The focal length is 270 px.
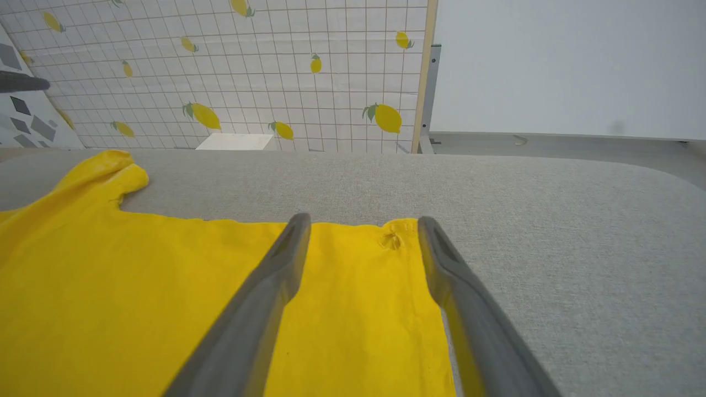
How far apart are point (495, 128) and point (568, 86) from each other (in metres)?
0.25

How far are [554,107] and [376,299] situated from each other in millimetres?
1077

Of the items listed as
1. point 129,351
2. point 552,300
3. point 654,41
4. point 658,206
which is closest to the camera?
point 129,351

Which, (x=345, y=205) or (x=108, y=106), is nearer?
(x=345, y=205)

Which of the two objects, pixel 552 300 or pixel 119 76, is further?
pixel 119 76

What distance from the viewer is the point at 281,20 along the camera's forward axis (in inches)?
27.30

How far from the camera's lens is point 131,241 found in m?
0.23

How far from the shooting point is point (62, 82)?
85.9 centimetres

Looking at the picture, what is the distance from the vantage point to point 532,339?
0.17 metres

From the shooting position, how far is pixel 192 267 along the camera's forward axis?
21.0 centimetres

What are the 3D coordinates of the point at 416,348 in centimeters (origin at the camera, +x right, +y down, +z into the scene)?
(3.7, 8.9, 16.0)

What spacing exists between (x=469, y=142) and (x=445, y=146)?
0.09m

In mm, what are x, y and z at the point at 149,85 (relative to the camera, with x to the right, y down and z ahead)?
(-645, -353, 840)

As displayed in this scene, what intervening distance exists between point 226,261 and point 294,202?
0.285 ft

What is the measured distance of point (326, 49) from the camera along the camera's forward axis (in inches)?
28.67

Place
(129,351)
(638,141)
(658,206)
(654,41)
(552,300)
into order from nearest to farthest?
(129,351)
(552,300)
(658,206)
(654,41)
(638,141)

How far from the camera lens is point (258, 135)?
0.91m

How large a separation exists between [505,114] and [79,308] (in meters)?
1.13

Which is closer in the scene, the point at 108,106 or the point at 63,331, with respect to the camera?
the point at 63,331

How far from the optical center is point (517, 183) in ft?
0.98

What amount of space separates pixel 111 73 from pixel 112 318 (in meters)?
1.00

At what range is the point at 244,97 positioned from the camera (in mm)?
835

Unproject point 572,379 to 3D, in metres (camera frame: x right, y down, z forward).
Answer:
(0.124, 0.103, 0.149)
